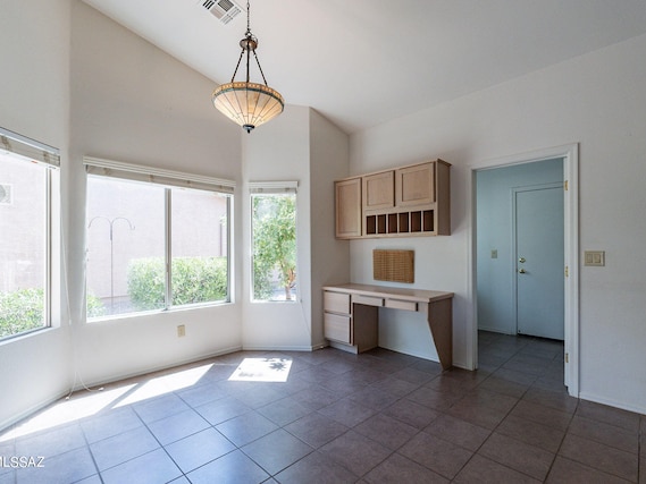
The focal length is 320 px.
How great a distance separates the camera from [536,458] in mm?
2018

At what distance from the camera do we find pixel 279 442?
2.13 m

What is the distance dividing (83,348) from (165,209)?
1.55 meters

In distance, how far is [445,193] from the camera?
3.50 meters

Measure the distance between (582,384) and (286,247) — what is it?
3176 millimetres

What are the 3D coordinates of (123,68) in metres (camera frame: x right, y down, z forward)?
(-2.01, -1.74, 3.10)

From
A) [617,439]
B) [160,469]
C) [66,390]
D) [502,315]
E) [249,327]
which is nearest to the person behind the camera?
[160,469]

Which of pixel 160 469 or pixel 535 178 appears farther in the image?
pixel 535 178

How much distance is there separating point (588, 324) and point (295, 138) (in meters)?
3.48

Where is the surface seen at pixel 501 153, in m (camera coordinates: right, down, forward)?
(1.76, -0.88, 3.25)

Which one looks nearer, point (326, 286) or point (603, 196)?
point (603, 196)

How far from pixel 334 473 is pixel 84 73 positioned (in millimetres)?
3829

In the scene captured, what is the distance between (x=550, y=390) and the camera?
9.77 feet

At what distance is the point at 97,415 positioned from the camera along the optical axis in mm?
2407

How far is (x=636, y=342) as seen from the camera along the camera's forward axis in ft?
8.52

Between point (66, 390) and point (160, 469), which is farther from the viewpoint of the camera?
point (66, 390)

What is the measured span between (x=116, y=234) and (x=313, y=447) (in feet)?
8.81

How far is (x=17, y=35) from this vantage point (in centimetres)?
229

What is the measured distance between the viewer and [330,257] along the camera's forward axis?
4.24m

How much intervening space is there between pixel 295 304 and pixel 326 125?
2381 mm

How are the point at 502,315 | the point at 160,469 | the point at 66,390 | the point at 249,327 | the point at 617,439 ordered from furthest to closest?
the point at 502,315 > the point at 249,327 > the point at 66,390 > the point at 617,439 > the point at 160,469

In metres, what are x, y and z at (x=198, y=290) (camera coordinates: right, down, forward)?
(-1.49, 0.58, 3.72)

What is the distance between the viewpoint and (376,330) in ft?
13.8
